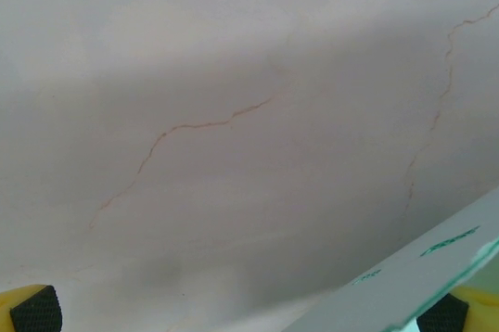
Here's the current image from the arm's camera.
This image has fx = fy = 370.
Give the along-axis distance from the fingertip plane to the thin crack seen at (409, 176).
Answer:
Around 0.139m forward.
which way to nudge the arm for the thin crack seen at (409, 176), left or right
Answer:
From what I can see, right.
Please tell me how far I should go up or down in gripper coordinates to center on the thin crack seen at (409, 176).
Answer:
Shift 0.034m down.
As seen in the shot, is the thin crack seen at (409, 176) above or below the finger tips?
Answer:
The thin crack seen at (409, 176) appears above the finger tips in the shot.
